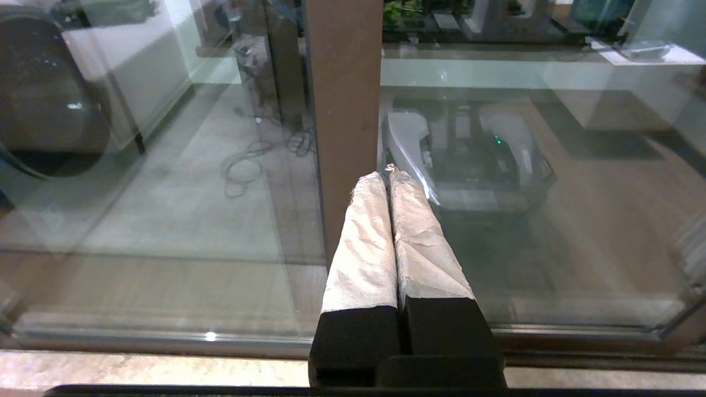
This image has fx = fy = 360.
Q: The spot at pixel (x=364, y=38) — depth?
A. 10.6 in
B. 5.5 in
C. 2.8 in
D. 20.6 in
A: A.
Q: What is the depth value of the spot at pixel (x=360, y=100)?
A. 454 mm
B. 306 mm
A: B.
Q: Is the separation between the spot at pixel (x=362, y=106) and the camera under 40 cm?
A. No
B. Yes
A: B.
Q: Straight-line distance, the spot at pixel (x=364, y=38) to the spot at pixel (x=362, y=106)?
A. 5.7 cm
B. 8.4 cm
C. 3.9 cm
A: A.
